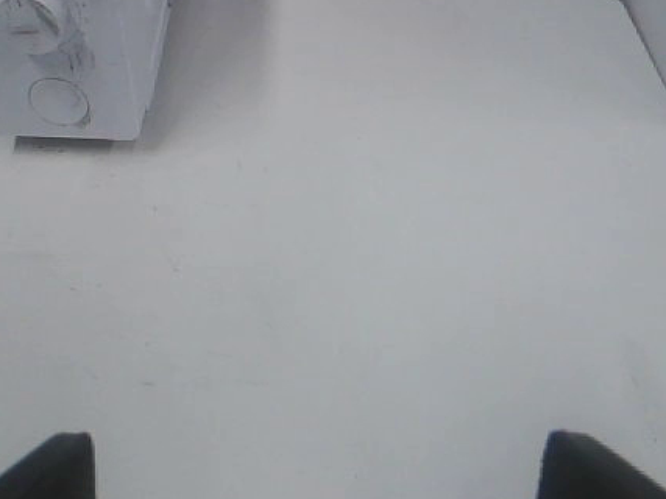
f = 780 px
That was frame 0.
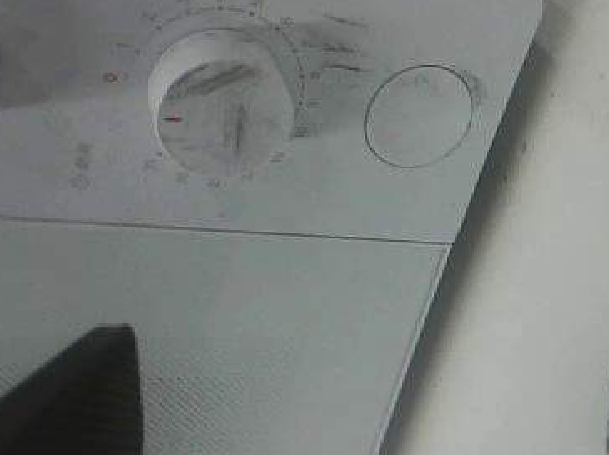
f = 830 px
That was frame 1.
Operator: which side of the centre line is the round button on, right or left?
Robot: Right.
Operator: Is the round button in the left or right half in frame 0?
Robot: Left.
